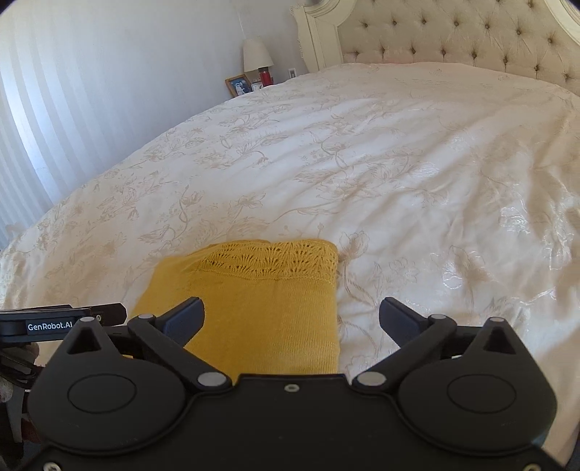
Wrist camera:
Compare the depth of the point at x=507, y=336 and the point at x=251, y=316. Which is farther?
=> The point at x=251, y=316
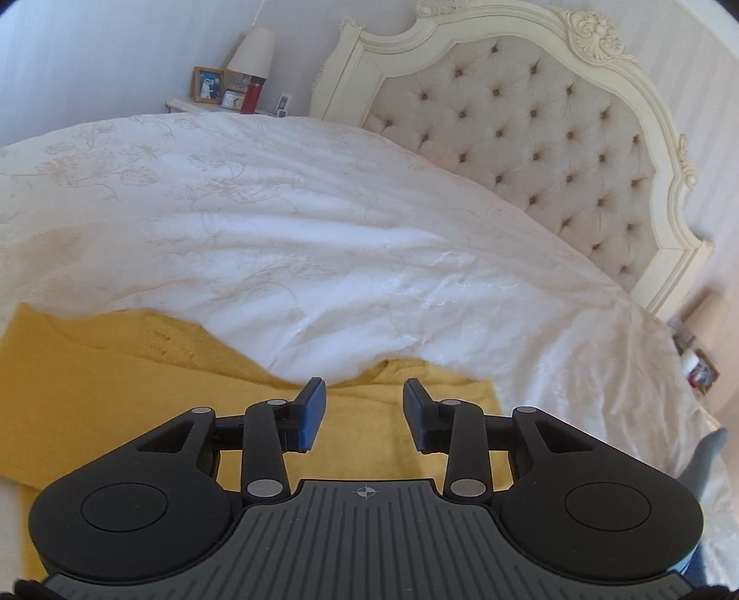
Compare the depth of the point at x=214, y=221 and the point at x=407, y=58. Which is farther?
=> The point at x=407, y=58
